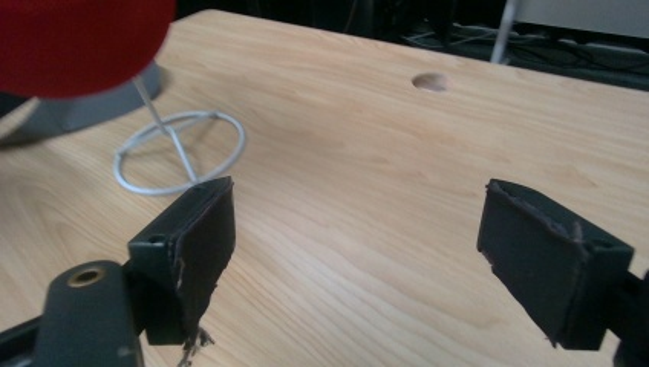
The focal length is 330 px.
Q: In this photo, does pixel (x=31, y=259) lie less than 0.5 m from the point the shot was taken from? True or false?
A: true
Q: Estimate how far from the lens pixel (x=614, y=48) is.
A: 1.68 m
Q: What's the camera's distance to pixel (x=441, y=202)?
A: 0.28 m
